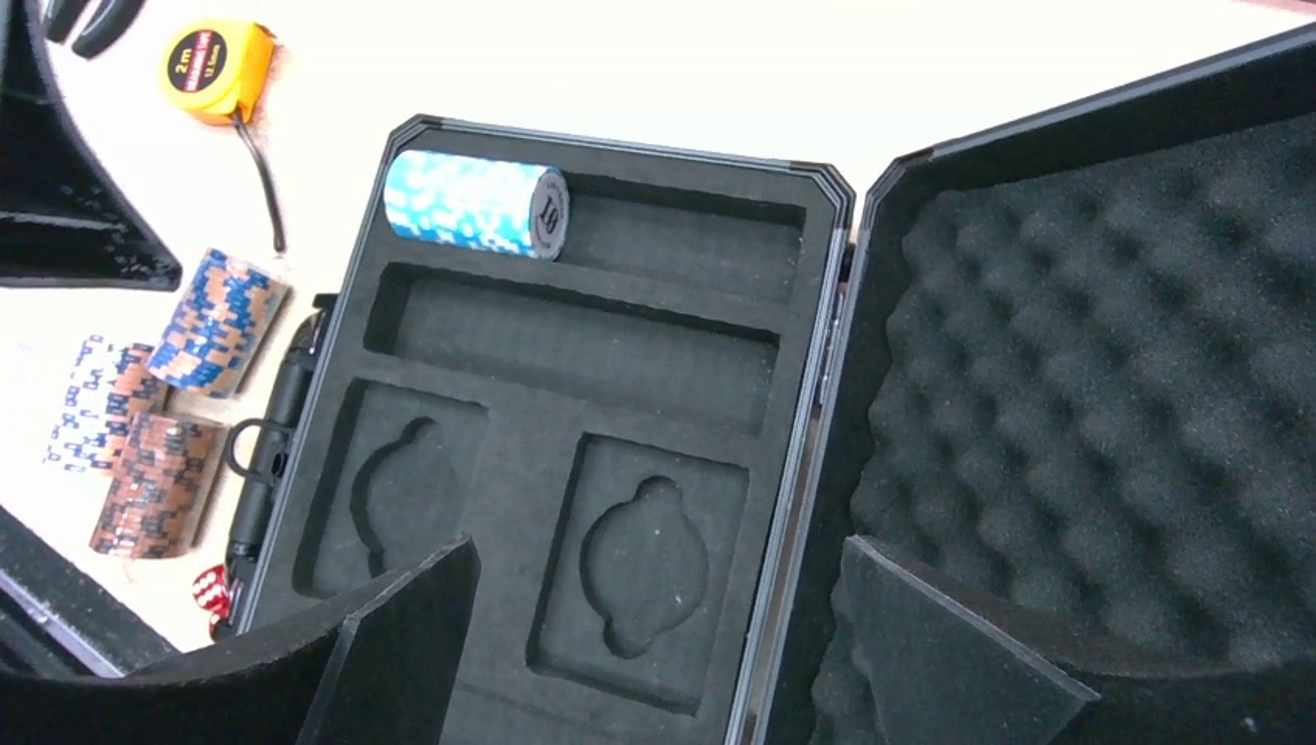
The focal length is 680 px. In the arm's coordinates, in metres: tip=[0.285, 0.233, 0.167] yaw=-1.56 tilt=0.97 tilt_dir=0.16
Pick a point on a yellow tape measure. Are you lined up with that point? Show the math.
Yellow tape measure: at (216, 62)
Spot straight below the gripper: (726, 540)
Offset right in the picture ≈ -0.282 m
Offset up in the picture ≈ 0.261 m
Picture right, in the arm's axes = (cos(yaw), sin(yaw)) = (cos(-1.56), sin(-1.56)) = (0.011, -1.000)
Picture up, in the arm's axes = (-sin(yaw), cos(yaw)) = (1.000, 0.011)
Move = offset right × picture right + offset up × picture up = -0.282 × (0.011, -1.000) + 0.261 × (1.000, 0.011) = (0.258, 0.285) m
Target = tip + move = (0.285, 0.233) + (0.258, 0.285) = (0.543, 0.518) m
Length of the move = √(0.258² + 0.285²) = 0.384 m
Lined up (within 0.02 m)? 0.384 ≥ 0.02, so no
